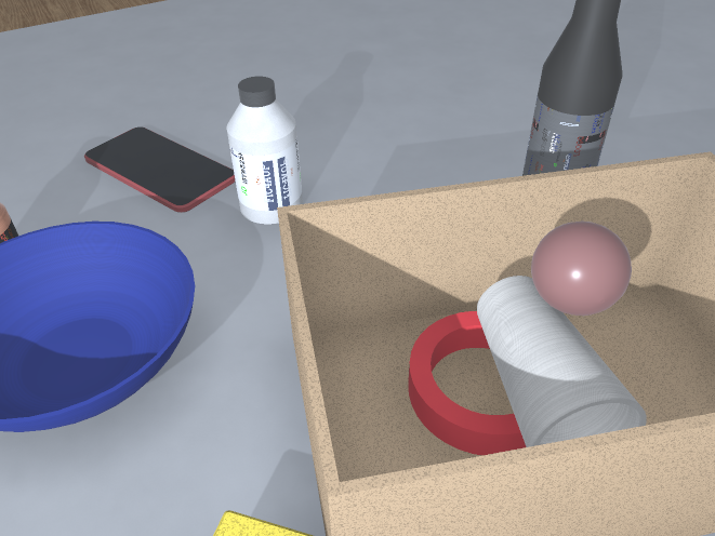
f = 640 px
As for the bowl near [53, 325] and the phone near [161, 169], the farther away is the phone.
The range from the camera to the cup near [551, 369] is 13.8 in.
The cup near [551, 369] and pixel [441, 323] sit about 4.5 in from each other.
